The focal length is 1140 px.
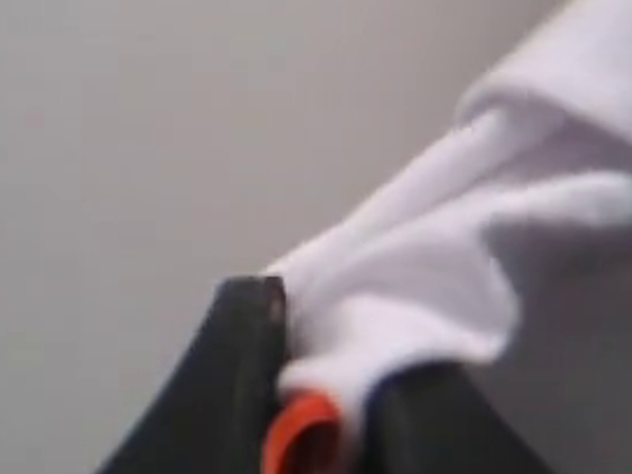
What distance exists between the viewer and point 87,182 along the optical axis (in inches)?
22.10

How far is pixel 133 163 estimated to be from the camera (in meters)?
0.57

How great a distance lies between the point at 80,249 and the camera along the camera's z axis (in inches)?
22.11

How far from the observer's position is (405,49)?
0.65 meters

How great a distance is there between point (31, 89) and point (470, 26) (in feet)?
0.82

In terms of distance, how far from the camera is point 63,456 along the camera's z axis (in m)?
0.56

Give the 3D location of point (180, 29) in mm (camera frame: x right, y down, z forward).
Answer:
(-74, -112, 609)

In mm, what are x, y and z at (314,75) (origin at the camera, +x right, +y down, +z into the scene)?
(-1, -91, 645)

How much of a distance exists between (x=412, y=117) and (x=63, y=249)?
8.75 inches

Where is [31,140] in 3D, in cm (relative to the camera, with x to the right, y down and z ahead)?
(-13.8, -4.7, 55.4)

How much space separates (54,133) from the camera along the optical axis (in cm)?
55.6

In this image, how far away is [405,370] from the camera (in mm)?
97

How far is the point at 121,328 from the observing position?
56.7cm

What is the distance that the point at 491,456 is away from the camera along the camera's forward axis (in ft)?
0.28
